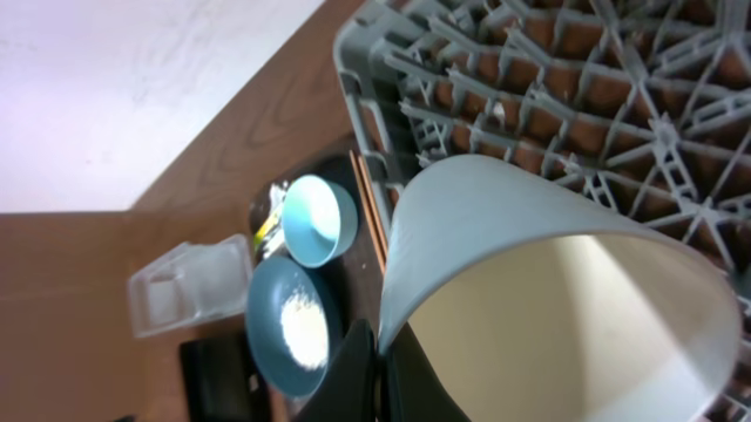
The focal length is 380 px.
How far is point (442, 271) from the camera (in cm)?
8.1
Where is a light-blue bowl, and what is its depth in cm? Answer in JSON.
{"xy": [319, 211], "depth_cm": 54.8}
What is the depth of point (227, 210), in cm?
75.3
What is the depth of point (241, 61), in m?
0.635
